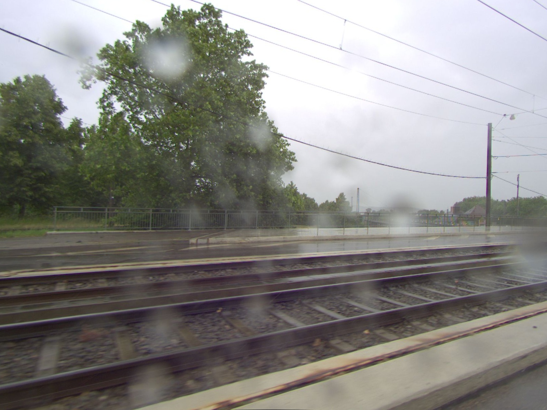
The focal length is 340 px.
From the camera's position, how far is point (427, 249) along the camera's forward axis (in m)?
12.1

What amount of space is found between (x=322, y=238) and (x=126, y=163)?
1130cm

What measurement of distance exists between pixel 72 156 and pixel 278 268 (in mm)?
30034

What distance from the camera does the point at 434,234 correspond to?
25002 mm

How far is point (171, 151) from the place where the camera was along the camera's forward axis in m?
20.0

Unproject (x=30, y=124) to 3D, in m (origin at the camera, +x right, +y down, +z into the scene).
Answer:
(-20.01, -6.37, 27.74)

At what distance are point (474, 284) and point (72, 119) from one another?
32.2 m

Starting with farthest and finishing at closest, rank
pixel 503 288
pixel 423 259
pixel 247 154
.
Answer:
pixel 247 154
pixel 423 259
pixel 503 288

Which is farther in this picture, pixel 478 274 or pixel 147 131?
pixel 147 131

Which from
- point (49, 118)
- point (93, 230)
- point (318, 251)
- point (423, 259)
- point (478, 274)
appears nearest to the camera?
point (478, 274)

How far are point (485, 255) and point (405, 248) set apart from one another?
8.14 ft

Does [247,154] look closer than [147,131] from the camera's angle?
No

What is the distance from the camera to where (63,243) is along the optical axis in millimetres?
12743

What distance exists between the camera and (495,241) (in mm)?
15667

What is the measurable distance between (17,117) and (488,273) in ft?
103

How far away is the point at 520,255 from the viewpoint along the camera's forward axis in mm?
10417

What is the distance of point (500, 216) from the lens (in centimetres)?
3872

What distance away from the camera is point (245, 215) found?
989 inches

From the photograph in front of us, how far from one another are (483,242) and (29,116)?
3140 centimetres

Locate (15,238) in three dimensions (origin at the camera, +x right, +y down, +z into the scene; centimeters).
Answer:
(-1033, 129, 1348)

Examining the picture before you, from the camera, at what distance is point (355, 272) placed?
692 cm

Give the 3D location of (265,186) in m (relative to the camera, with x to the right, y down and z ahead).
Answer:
(-0.55, -1.16, 21.86)

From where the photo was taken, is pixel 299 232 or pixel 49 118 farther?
pixel 49 118
